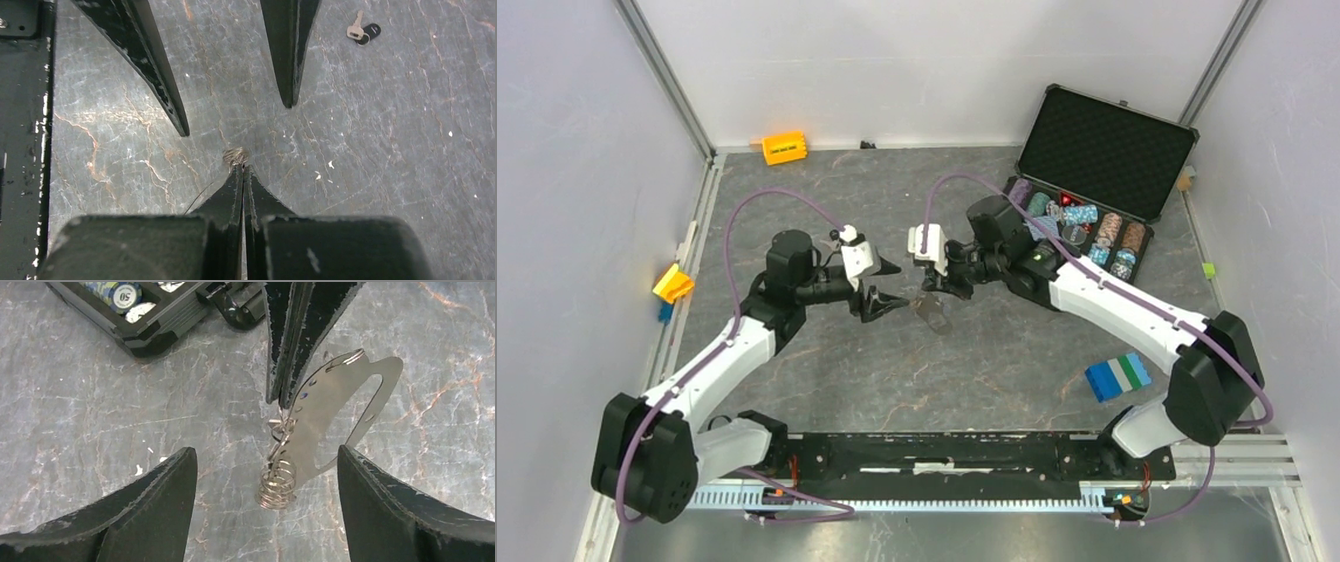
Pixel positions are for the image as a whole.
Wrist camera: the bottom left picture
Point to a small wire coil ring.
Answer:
(278, 488)

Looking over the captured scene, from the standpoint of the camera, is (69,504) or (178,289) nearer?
(69,504)

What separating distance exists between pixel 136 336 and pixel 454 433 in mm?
319

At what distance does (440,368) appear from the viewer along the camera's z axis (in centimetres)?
36.2

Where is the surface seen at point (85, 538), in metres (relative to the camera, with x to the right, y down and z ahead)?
(-0.028, 0.020, 0.066)

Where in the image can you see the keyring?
(345, 396)

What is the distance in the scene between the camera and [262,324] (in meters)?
0.417

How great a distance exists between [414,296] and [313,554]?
313 millimetres

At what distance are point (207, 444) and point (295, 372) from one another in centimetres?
22.6

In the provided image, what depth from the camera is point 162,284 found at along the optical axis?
15.83 inches

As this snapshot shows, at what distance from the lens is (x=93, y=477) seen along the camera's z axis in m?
0.360

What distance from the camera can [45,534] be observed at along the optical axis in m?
0.072

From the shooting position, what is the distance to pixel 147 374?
0.406 metres

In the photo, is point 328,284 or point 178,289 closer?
point 328,284

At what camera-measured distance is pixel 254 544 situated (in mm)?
312

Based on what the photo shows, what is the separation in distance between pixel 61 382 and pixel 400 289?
1.333 feet

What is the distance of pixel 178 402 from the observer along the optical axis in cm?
38.5

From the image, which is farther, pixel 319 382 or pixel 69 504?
pixel 69 504

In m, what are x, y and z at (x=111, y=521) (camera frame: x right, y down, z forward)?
(-0.029, 0.021, 0.080)
